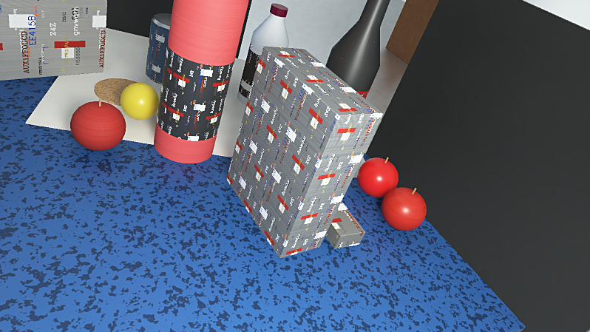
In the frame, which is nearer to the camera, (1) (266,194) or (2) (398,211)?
(1) (266,194)

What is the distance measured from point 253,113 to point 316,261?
20.1cm

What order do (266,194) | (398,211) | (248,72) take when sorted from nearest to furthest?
(266,194) < (398,211) < (248,72)

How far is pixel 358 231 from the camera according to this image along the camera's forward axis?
1.845 ft

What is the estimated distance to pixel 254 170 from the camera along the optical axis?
53.9 centimetres

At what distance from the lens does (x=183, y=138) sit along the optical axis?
580 millimetres

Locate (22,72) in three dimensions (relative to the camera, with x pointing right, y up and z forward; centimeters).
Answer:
(-41.8, 14.4, 64.4)

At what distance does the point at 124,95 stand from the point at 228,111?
19.2cm

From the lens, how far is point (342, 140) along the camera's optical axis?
1.417 feet

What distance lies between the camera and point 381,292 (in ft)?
1.708

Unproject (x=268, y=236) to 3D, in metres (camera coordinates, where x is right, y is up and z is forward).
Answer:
(-0.033, -0.088, 0.528)

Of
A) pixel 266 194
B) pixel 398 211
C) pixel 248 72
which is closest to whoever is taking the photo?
pixel 266 194

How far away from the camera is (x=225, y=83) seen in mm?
561

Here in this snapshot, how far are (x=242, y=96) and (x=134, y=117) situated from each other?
22.3 cm

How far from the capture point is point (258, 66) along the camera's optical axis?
506 millimetres

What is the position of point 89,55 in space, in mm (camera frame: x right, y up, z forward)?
(-345, 186, 703)

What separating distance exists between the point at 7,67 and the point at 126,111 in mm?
188

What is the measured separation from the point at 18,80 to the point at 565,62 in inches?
37.66

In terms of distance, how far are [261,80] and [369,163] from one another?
0.243m

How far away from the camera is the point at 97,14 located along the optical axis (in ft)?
2.208

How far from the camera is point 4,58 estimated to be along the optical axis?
0.615m

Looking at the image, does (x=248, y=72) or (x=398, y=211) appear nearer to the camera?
(x=398, y=211)
